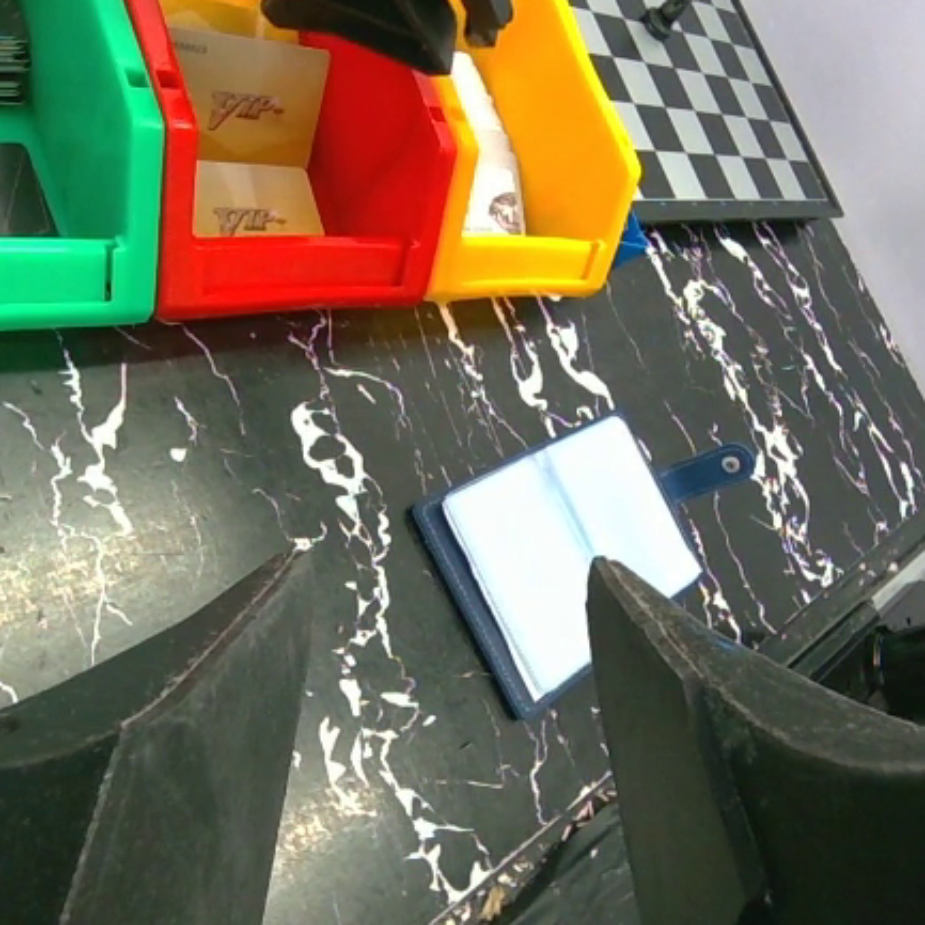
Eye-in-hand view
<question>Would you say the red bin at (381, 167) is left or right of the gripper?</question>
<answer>Relative to the end effector, the red bin at (381, 167) falls on the left.</answer>
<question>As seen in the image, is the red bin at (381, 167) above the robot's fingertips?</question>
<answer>Yes.</answer>
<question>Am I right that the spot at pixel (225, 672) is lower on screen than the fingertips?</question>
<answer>Yes.</answer>
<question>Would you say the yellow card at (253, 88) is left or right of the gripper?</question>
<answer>Relative to the end effector, the yellow card at (253, 88) falls on the left.</answer>
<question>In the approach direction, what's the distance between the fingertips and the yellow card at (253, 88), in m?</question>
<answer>The forward distance from the fingertips along the gripper's pointing direction to the yellow card at (253, 88) is 0.26 metres.</answer>
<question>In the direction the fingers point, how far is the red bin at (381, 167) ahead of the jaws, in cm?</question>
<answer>Projected onto the approach axis, the distance from the fingertips to the red bin at (381, 167) comes to 25 centimetres.</answer>
